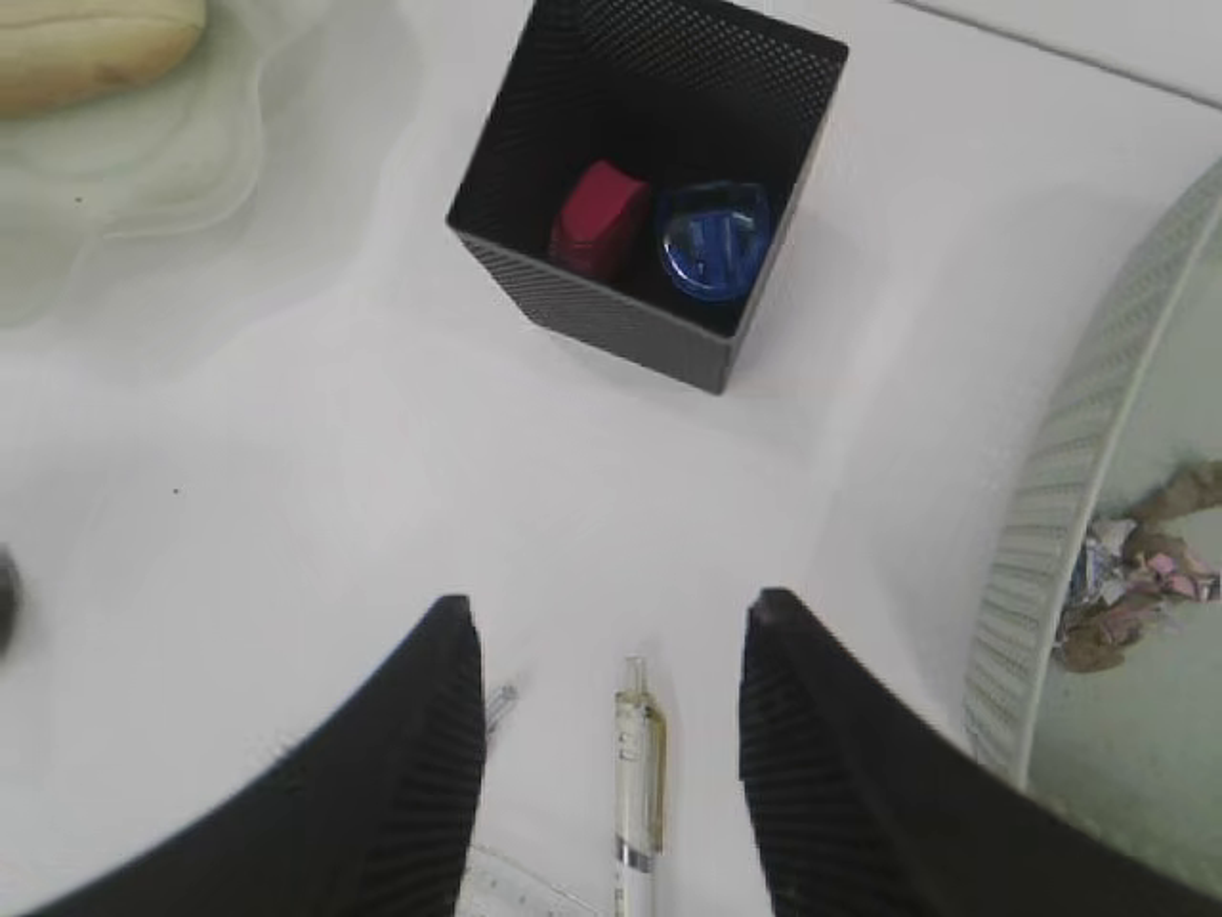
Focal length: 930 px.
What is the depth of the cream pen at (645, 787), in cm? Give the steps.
Actual size ≈ 1.5 cm
Edge pixels: (615, 787), (663, 787)
Size in pixels = 663 - 615 = 48 px
Distance = focal length · actual size / size in pixels = 930 · 1.5 / 48 = 29.1 cm
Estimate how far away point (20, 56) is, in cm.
28.9
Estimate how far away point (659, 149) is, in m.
0.30
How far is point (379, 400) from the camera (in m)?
0.32
